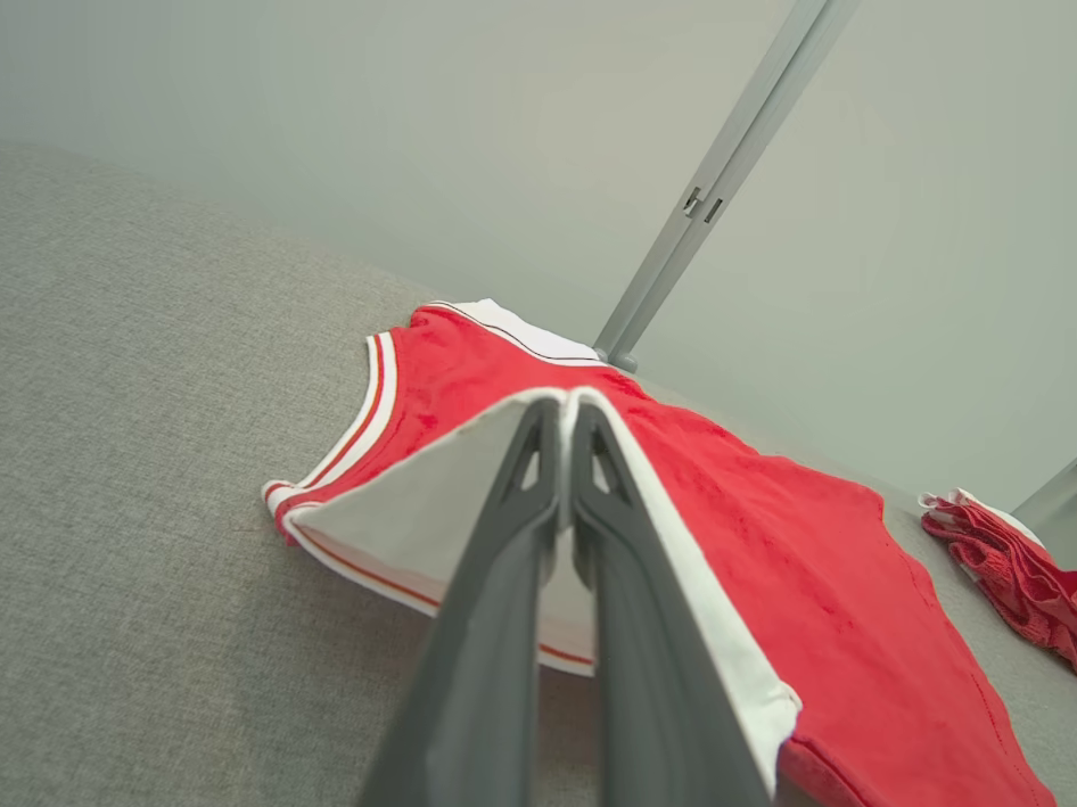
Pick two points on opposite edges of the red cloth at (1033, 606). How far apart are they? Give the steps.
Physical span ≈ 5.8 cm
Endpoints: (1016, 631), (1060, 569)
Span in the image = √((1060 − 1016)² + (631 − 569)²) = 76 px
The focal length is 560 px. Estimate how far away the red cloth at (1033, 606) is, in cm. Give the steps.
Distance = focal length × physical span ÷ span in the image = 560 × 5.8 ÷ 76 = 42.7 cm
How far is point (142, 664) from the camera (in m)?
0.16
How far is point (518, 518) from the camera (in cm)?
7.4
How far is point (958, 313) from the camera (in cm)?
83.9
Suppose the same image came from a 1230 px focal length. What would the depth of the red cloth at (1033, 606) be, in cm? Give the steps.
Distance = focal length × physical span ÷ span in the image = 1230 × 5.8 ÷ 76 = 93.9 cm
